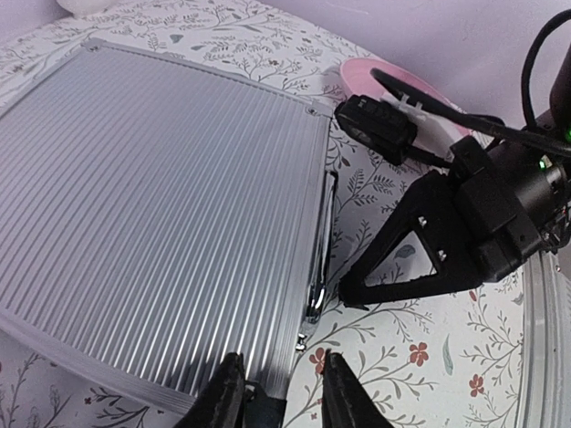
The point at (470, 414) — depth, in metres?
Answer:
about 0.165 meters
Farther one, the point at (193, 285) or the point at (499, 292)?
Answer:
the point at (499, 292)
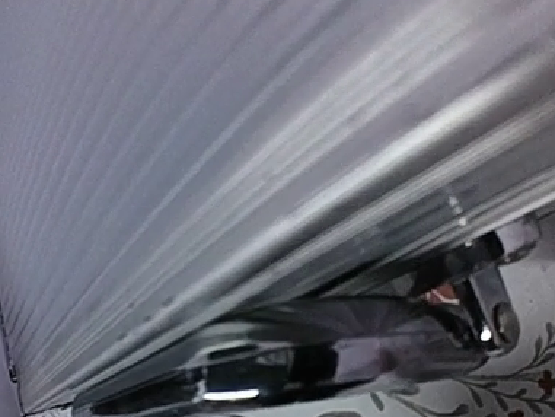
The point at (472, 264) — depth, in metres?
Answer:
about 0.057 meters
Farther one, the point at (193, 407) or the point at (410, 403)?
Answer:
the point at (410, 403)
